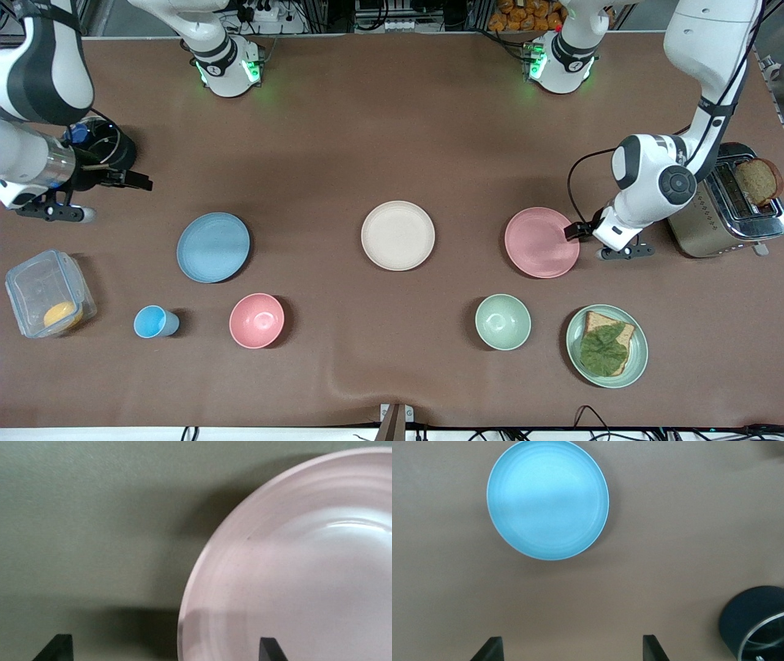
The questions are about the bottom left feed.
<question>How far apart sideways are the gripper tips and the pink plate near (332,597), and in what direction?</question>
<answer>right by 9.8 cm</answer>
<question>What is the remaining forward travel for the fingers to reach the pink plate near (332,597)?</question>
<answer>2.8 cm</answer>
